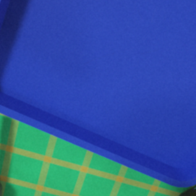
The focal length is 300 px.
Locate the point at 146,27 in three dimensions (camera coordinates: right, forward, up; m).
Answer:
(0.027, 0.163, 0.038)

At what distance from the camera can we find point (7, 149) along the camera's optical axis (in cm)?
20.7

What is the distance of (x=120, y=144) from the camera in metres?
0.193

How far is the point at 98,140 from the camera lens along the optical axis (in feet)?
0.610

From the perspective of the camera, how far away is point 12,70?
0.594ft

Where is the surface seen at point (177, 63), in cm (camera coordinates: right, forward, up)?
(4.6, 16.9, 2.0)

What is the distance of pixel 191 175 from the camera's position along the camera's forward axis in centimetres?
18.5

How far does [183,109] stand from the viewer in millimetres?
180

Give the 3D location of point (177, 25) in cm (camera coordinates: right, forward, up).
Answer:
(4.4, 16.1, 3.9)

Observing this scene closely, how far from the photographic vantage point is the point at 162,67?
0.171 meters

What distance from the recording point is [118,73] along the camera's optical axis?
17.5 centimetres

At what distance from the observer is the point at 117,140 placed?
0.192m
